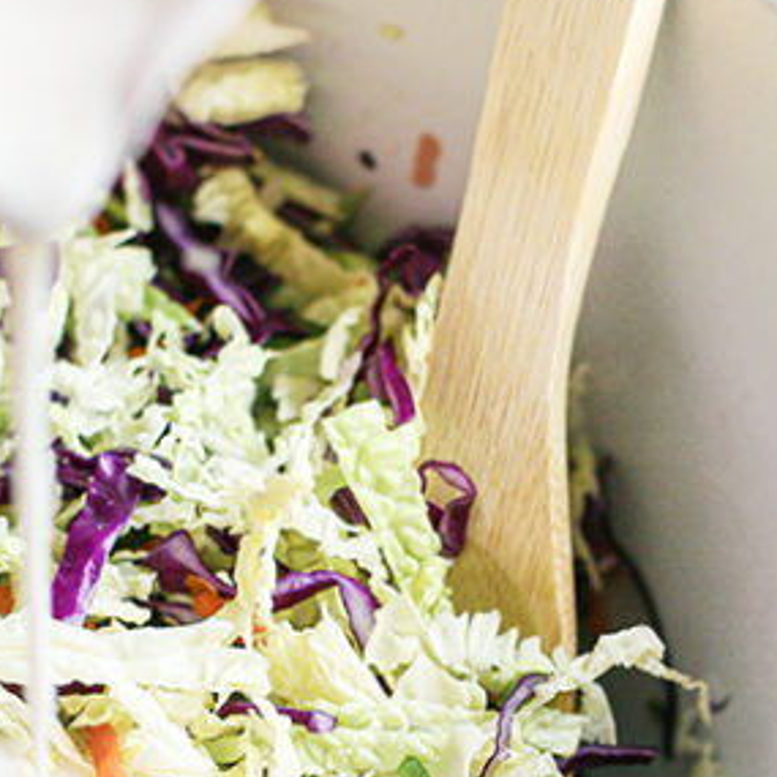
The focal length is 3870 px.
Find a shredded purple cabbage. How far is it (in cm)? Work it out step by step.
Location: (94, 538)
Edge pixels: (61, 622), (124, 456)
Size in pixels = sqrt((124 - 61)**2 + (622 - 456)**2) = 178 px
Actual size ~ 2.6 cm
Depth = focal length * actual size / size in pixels = 3870 * 2.6 / 178 = 56.5 cm
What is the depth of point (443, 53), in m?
0.59
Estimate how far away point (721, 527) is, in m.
0.57
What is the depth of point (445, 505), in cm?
57.9
